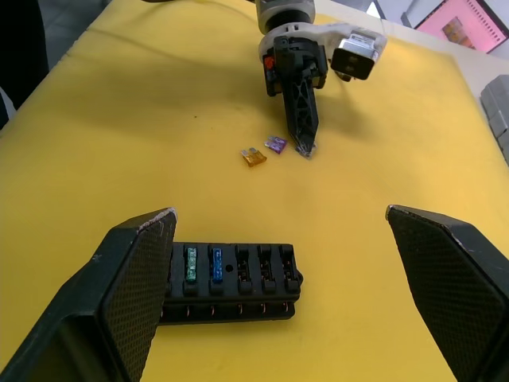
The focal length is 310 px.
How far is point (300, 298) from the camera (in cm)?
21.5
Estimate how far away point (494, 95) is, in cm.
52.1
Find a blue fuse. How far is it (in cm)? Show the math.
Pixel: (216, 252)
Endpoints: (217, 248), (217, 282)
Span in pixels = 282 - 248 = 34 px
Real span ≈ 2.0 cm
Distance = focal length * real span / span in pixels = 310 * 2.0 / 34 = 18.2 cm
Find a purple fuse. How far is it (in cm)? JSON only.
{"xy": [276, 143], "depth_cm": 28.8}
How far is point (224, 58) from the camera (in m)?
0.344
